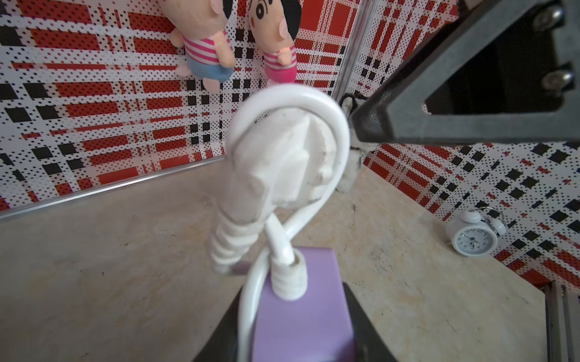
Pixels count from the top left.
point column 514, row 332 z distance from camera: 37.2 cm
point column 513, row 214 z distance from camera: 51.3 cm
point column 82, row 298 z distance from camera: 27.4 cm
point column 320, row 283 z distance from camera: 7.6 cm
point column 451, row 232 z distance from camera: 47.6 cm
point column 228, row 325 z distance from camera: 6.9 cm
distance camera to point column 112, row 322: 26.3 cm
